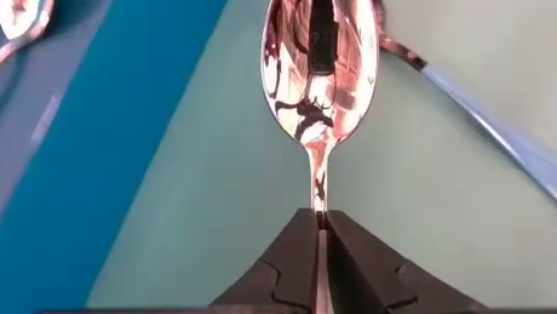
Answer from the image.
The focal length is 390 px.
Compare the depth of pixel (390, 36) and the spoon at (317, 51). Which is farther? Answer: Pixel (390, 36).
What's the extra depth of pixel (270, 144) beyond pixel (309, 89)? Answer: 2.0 inches.
I'd like to know the distance between pixel (360, 153) and the spoon at (317, 51). Answer: 2.2 inches.
what is distance between pixel (362, 166) and pixel (270, 144) Answer: 1.5 inches.
